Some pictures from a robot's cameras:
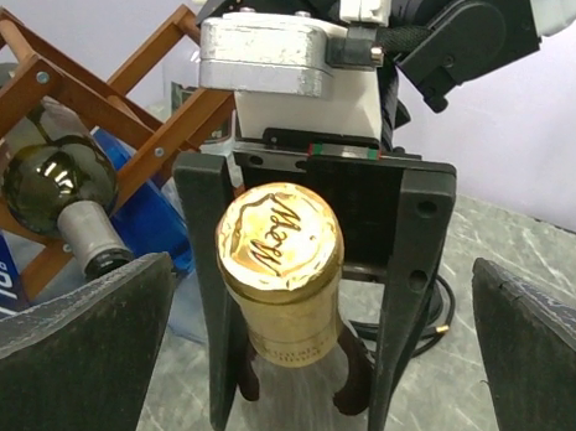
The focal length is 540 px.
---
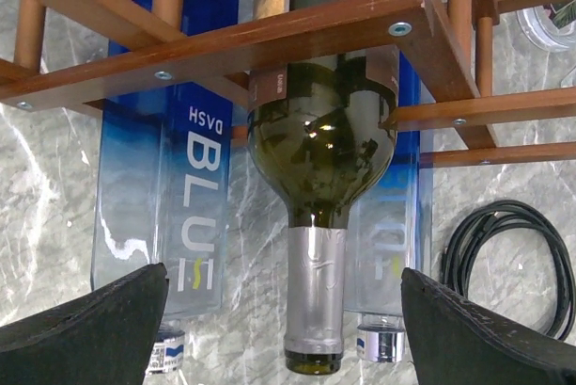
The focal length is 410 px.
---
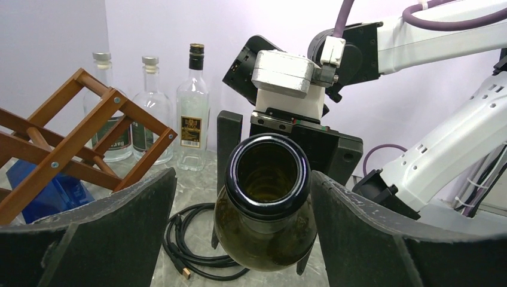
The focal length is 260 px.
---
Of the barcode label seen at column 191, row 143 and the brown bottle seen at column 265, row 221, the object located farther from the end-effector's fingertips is the barcode label.
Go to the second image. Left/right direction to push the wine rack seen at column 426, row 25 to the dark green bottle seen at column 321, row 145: left.
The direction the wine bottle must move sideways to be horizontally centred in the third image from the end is right.
